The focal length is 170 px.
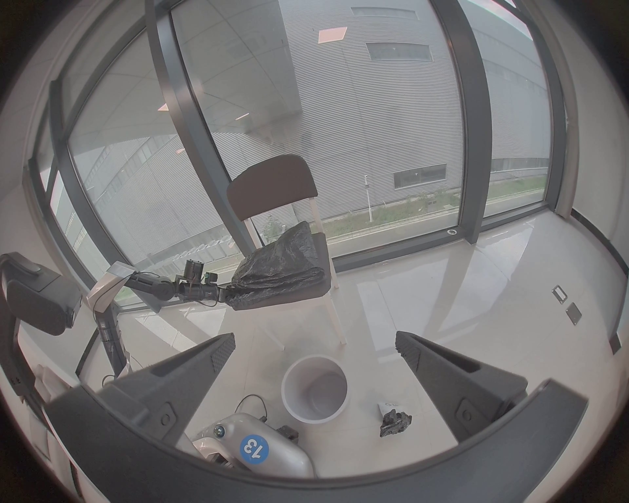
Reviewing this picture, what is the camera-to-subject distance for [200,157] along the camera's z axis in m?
0.619

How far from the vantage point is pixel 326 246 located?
70.4cm

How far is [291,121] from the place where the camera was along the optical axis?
2.286ft

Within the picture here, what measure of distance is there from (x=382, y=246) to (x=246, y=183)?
93.2cm

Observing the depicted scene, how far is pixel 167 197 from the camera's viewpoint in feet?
2.871

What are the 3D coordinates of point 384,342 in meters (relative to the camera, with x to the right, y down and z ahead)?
(0.339, 0.425, 0.707)

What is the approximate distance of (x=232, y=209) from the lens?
73.1cm

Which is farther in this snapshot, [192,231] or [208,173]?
[192,231]

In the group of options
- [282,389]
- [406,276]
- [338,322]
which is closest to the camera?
[282,389]

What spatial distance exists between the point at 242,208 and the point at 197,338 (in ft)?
3.367

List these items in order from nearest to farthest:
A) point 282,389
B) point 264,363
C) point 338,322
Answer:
point 282,389
point 338,322
point 264,363

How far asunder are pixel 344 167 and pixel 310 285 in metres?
0.668

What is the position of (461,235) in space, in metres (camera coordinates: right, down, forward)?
(1.069, -0.122, 0.968)

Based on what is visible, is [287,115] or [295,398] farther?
[287,115]

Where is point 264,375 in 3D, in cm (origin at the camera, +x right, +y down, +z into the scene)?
(-24.7, 62.9, 72.5)

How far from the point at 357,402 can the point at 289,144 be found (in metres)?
1.225

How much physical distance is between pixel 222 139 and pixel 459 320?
1.513m

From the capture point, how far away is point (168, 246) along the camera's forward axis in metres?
1.089

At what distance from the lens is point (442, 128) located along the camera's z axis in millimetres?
673

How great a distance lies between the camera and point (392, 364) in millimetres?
615

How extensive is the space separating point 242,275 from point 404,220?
999 mm

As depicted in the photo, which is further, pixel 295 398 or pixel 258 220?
pixel 258 220

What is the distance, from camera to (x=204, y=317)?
1158mm
